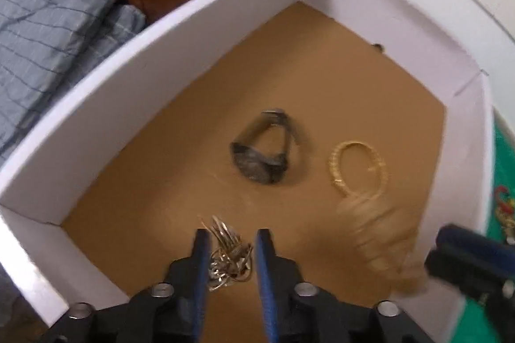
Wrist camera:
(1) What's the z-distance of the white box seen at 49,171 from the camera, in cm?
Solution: Roughly 16 cm.
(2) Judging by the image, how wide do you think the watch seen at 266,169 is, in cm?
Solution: Close to 6 cm.
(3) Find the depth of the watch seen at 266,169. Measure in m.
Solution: Roughly 0.22 m from the viewpoint.
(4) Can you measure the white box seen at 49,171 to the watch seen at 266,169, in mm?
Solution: It comes to 167 mm.
